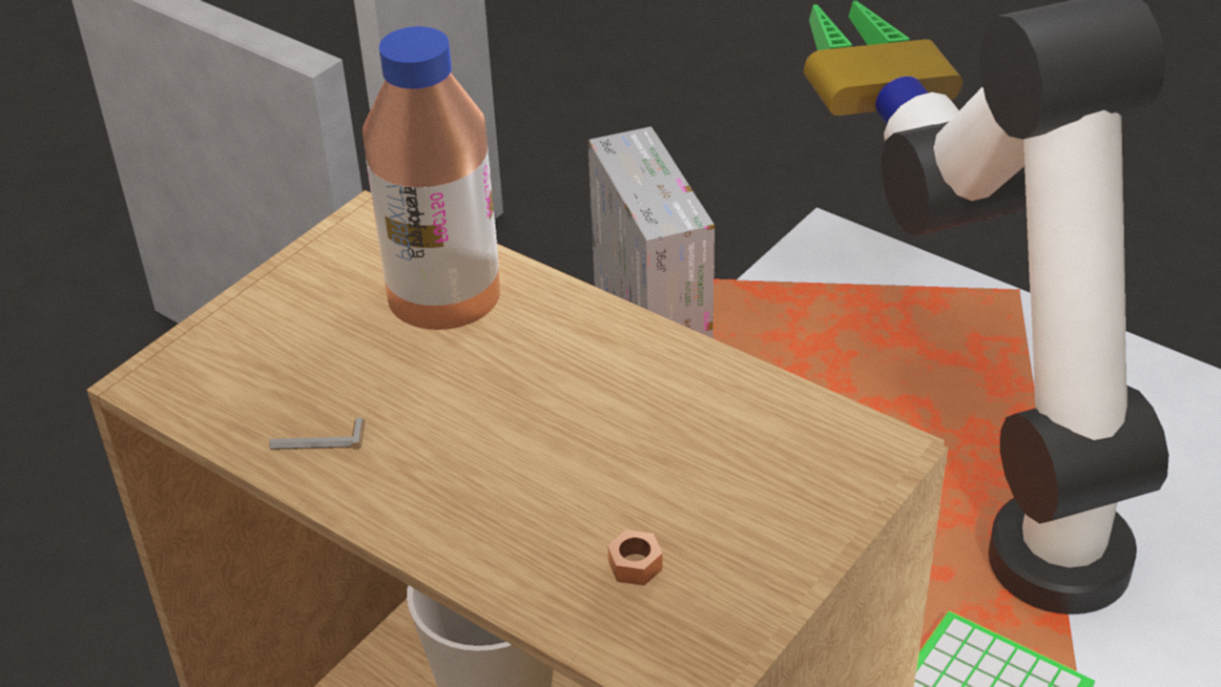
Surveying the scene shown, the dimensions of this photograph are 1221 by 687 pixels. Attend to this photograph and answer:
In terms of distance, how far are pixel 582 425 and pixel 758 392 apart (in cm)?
8.1

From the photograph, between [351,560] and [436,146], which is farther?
[351,560]

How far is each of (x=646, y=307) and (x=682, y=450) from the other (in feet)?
2.665

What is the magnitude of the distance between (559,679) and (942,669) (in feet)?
1.527

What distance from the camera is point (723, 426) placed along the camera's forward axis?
73.4 centimetres

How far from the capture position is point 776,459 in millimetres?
718

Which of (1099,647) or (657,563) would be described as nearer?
(657,563)

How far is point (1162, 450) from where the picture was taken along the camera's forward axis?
4.378 ft

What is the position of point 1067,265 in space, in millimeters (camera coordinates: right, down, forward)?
(347, -59, 1272)

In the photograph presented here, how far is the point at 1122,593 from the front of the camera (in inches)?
55.80

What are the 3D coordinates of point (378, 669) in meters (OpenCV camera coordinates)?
(-0.140, 0.196, 1.010)

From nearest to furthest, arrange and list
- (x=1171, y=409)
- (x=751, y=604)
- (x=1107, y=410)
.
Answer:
(x=751, y=604) → (x=1107, y=410) → (x=1171, y=409)

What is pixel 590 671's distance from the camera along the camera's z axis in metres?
0.635

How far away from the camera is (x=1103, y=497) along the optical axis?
4.385 feet

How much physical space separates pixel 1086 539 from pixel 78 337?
83.63 inches

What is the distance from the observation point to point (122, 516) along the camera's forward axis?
8.778 ft

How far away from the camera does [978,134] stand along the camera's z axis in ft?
4.410
